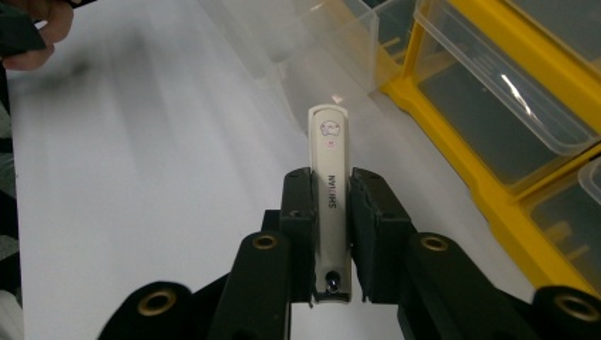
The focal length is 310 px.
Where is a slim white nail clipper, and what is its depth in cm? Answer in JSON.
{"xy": [328, 116], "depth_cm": 9.4}
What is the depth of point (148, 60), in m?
0.325
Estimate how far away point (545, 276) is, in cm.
18.5
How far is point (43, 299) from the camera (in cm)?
23.4
